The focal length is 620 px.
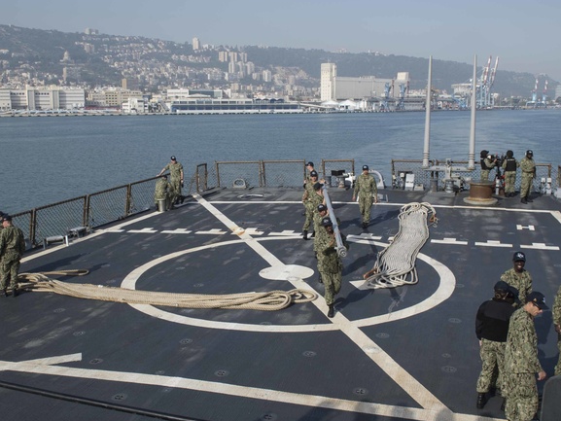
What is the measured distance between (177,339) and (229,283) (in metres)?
3.31

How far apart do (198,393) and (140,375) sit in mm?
1083

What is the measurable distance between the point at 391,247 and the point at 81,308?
7421 mm

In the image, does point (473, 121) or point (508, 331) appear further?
point (473, 121)

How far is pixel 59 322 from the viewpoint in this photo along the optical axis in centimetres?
1126

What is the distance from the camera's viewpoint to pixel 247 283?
44.8 ft

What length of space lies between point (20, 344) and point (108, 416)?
3.17m

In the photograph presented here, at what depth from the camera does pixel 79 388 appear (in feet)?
28.3

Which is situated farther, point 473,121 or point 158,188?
point 473,121

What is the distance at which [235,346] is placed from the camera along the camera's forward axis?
10.1 m

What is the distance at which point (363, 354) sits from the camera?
32.0 feet

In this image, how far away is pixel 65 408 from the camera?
8082 mm

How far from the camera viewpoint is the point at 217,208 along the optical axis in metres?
22.4

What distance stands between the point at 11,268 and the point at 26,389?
32.8 feet

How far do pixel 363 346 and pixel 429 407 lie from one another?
2.12m

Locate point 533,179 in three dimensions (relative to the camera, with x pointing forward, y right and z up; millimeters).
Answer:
(22716, 9200, 1125)

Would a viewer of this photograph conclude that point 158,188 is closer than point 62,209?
Yes

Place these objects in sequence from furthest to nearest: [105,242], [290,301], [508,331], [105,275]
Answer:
[105,242], [105,275], [290,301], [508,331]

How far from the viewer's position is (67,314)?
11.7 metres

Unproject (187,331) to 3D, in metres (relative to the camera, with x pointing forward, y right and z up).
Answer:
(10.85, -1.65, -2.13)

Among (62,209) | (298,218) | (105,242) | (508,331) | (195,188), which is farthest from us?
(62,209)

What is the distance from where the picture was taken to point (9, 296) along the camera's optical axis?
12786mm

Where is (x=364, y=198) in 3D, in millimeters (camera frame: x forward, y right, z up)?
(18229, 2453, 337)
